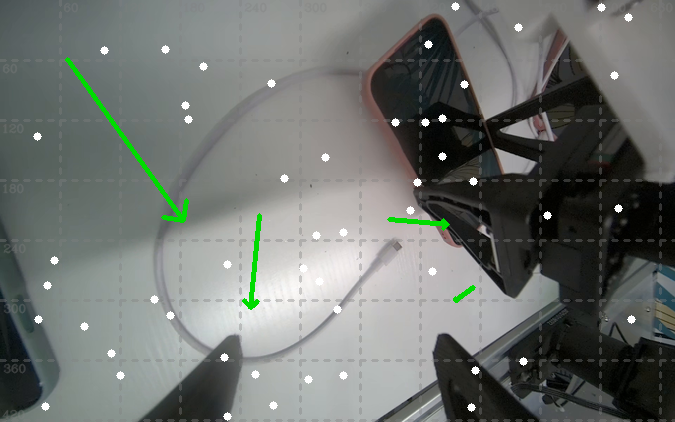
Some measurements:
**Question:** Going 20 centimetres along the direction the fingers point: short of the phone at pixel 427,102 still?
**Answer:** Nope.

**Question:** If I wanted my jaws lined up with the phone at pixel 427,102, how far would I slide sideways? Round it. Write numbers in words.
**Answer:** Seven centimetres right.

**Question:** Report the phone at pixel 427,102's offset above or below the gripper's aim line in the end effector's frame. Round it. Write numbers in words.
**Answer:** Eight centimetres up.

